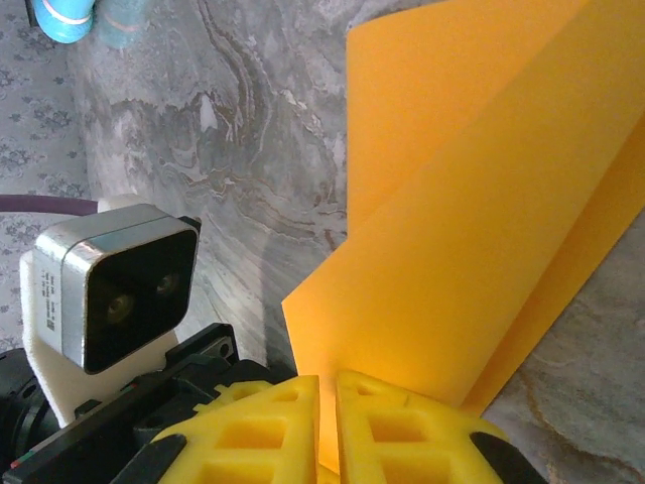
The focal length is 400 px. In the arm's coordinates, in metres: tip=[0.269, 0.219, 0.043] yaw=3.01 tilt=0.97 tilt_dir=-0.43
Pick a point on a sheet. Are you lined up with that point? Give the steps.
Sheet: at (475, 232)
Spot straight below the gripper: (333, 389)
Offset right in the image ≈ 0.025 m
Offset up in the image ≈ 0.040 m
Image right, in the arm's axes = (cos(yaw), sin(yaw)) = (cos(3.01), sin(3.01)) = (-0.991, 0.131)
Image up, in the arm's axes = (-sin(yaw), cos(yaw)) = (-0.131, -0.991)
Move = offset right · image right + offset up · image up = 0.025 · (-0.991, 0.131) + 0.040 · (-0.131, -0.991) = (-0.030, -0.036) m
New position = tip + move = (0.269, 0.219) + (-0.030, -0.036) = (0.239, 0.183) m
Distance to move = √((-0.030)² + (-0.036)²) = 0.047 m
Lined up (within 0.02 m)? 0.047 ≥ 0.02, so no
